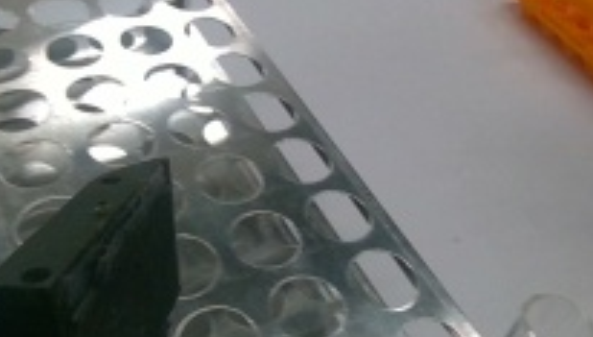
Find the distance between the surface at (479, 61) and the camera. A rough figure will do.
about 38 centimeters
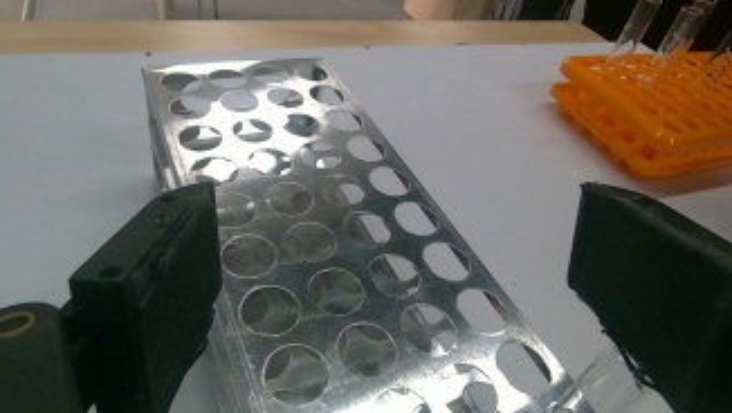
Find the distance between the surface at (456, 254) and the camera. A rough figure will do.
about 19 centimeters
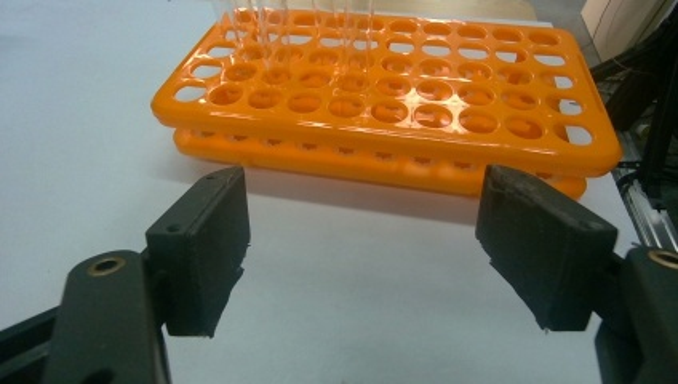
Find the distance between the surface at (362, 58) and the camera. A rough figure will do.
about 21 centimeters
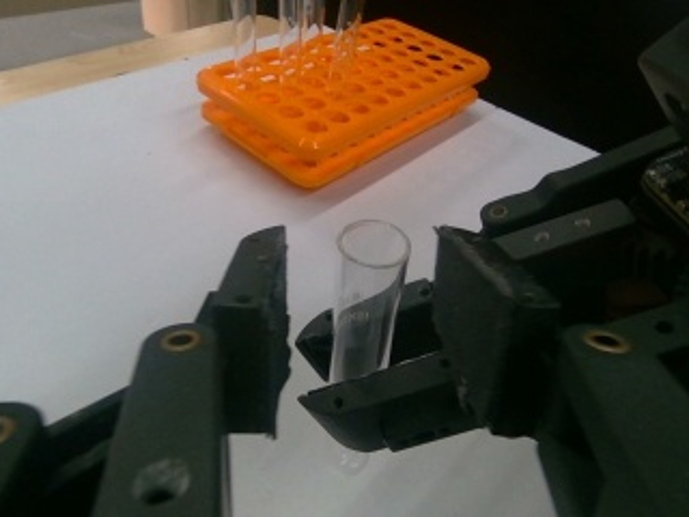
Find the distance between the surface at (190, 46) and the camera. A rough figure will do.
about 51 centimeters
